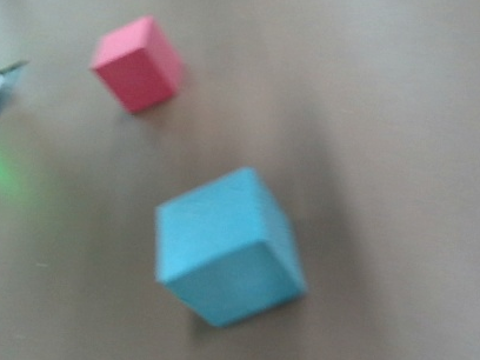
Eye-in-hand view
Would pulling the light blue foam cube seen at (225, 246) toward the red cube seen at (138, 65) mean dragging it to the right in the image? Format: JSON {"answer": "no"}
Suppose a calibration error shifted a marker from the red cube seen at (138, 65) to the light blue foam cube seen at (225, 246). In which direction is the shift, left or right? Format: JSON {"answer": "right"}
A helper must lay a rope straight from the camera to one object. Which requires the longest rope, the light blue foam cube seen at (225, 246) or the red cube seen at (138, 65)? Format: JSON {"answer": "the red cube"}
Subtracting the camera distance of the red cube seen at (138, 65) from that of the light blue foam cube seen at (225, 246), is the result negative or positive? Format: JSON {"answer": "negative"}
